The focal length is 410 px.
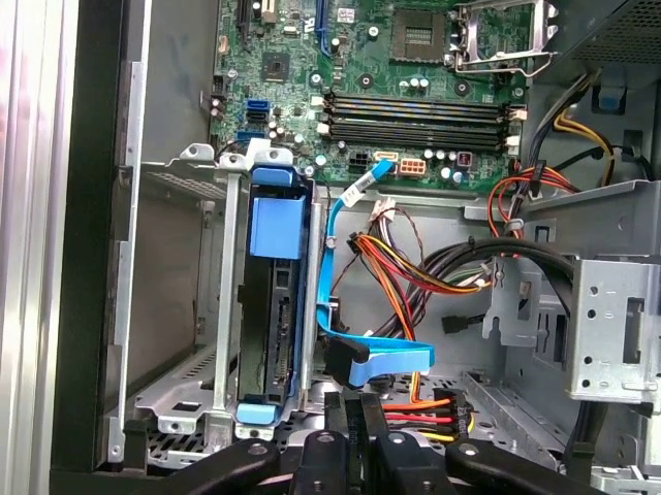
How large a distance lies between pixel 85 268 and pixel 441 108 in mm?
268

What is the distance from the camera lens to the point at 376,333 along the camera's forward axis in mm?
268

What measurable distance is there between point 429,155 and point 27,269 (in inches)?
13.74

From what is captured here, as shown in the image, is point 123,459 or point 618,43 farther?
point 618,43

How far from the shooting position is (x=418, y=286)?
0.27 metres

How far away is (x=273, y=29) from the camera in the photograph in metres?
0.33

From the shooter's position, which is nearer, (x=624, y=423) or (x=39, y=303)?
(x=624, y=423)

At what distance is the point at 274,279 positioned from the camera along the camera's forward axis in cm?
18.9

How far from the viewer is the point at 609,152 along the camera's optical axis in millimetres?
272

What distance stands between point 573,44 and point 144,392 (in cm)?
34.2

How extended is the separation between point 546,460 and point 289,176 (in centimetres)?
18.1

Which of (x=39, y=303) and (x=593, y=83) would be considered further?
(x=39, y=303)

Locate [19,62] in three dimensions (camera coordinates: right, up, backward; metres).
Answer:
(-0.265, 0.163, -0.344)

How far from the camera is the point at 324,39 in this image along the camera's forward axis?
12.32 inches

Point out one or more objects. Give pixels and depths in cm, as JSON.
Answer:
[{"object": "disk", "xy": [274, 309], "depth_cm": 18.9}]

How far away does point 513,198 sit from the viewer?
1.019 ft

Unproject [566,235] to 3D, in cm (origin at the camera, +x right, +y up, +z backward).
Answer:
(14.7, 1.1, -25.2)

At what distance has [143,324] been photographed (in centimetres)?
23.4
